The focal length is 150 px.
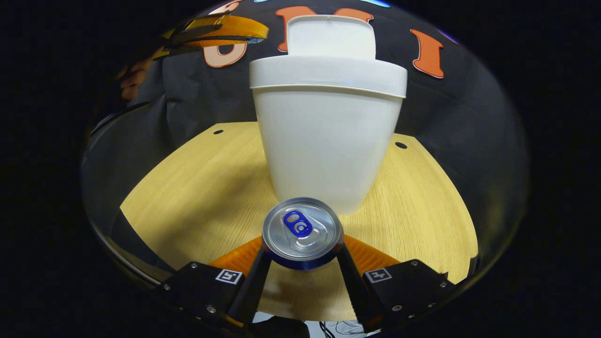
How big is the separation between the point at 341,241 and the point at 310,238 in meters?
0.026

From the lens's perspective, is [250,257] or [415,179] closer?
[250,257]

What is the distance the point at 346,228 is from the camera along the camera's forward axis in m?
0.226

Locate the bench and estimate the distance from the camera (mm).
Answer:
(197,188), 306 mm

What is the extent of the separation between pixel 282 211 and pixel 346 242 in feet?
0.222

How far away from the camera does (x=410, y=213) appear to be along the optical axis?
228 mm

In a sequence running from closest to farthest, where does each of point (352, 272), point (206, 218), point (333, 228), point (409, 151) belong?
point (352, 272), point (333, 228), point (206, 218), point (409, 151)

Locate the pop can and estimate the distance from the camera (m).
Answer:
(302, 234), 0.108 m

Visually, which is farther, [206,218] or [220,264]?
[206,218]

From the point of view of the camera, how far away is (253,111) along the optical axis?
2.059 feet

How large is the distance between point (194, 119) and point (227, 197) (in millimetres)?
704

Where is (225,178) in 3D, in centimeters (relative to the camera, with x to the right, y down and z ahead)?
(-18.5, 1.4, 33.2)

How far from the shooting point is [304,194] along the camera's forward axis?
0.242 metres

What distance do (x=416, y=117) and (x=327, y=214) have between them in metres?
0.625

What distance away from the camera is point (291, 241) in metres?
0.106

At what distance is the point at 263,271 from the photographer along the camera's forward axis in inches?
3.62

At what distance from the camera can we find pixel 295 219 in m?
0.115

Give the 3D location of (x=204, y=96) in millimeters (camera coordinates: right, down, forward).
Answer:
(-507, -459, 569)

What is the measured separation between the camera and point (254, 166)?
37.1cm
